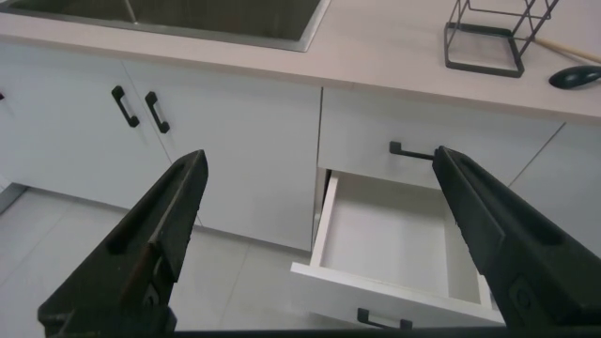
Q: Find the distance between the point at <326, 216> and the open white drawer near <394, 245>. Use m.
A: 0.233
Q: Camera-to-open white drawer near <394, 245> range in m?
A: 0.778
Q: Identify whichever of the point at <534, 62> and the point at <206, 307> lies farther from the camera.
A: point at <206, 307>
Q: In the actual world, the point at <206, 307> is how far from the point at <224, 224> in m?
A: 0.281
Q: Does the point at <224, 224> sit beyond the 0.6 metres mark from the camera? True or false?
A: true
